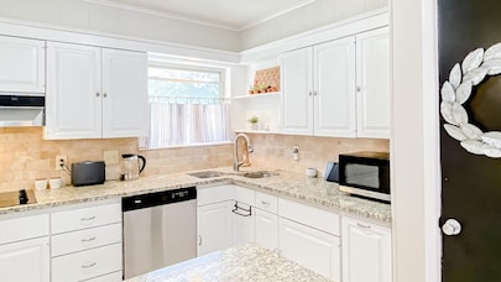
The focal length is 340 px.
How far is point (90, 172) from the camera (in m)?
2.85
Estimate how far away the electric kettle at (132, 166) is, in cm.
318.2
